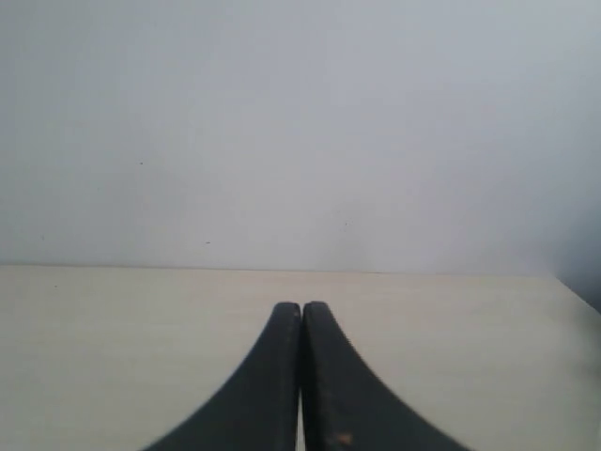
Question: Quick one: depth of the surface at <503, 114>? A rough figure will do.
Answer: 64cm, roughly.

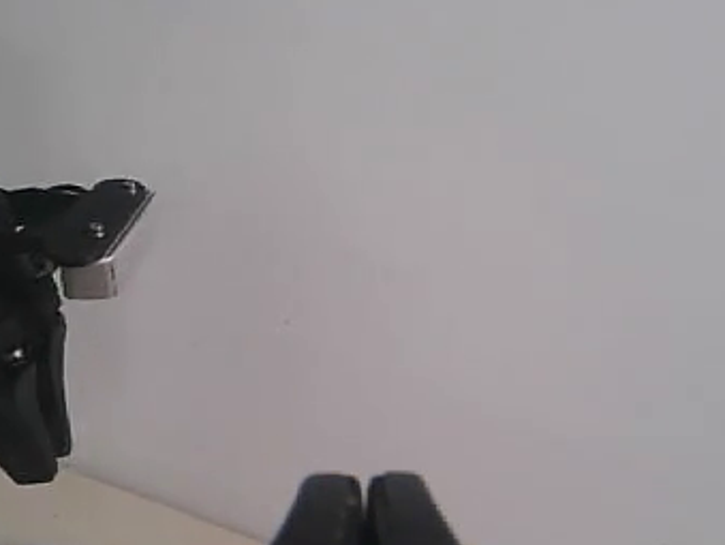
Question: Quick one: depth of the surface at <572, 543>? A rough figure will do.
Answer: 72cm, roughly.

